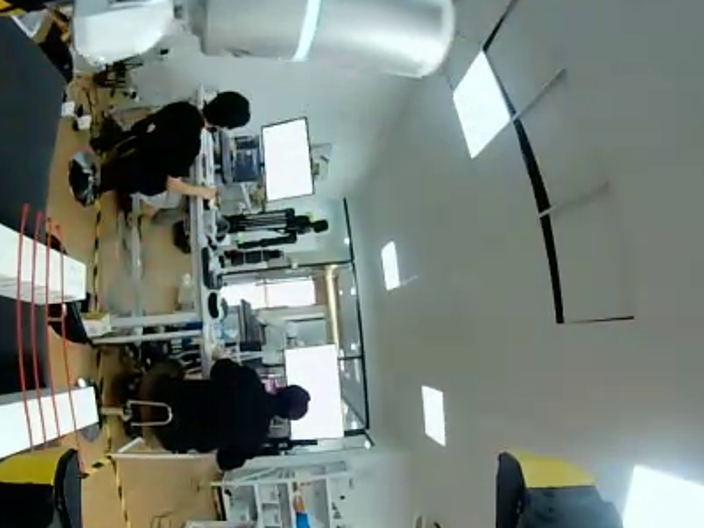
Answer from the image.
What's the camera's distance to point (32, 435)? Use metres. It's about 0.298 m away.
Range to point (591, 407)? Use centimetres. Roughly 152.8 cm from the viewpoint.
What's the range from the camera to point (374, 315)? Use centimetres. Around 554.2 cm.
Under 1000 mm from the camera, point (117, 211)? No.
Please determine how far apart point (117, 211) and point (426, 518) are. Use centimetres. It's about 461.0 cm.
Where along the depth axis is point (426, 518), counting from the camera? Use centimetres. I'd say 370.8 cm.
